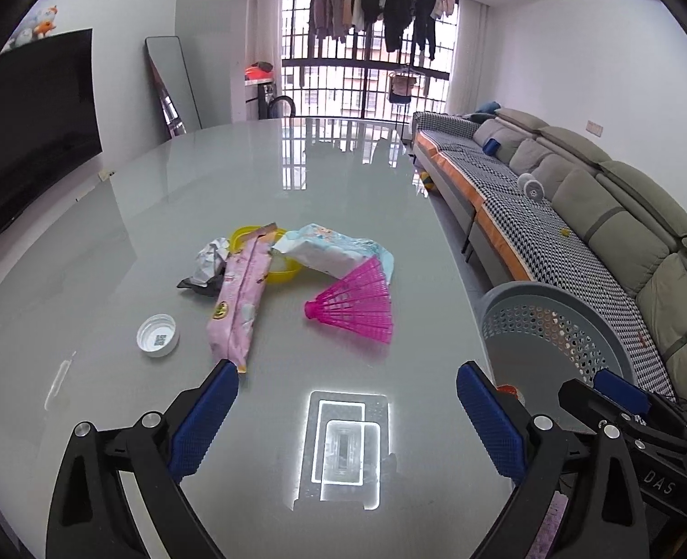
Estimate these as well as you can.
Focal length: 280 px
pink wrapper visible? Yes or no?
yes

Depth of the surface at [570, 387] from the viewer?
The photo places the surface at [570, 387] at a depth of 0.10m.

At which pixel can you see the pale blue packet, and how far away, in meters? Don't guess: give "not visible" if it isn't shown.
[333, 253], 0.23m

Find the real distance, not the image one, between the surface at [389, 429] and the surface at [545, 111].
The Euclidean distance from the surface at [389, 429] to the surface at [545, 111] measures 2.73m.

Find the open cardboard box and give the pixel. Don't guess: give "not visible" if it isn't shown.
not visible

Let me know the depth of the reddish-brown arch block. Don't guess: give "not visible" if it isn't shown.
not visible

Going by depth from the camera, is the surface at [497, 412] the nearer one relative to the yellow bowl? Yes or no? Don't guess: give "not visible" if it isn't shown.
yes

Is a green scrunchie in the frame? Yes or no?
no

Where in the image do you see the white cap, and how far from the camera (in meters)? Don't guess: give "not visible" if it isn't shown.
[158, 335], 0.20m

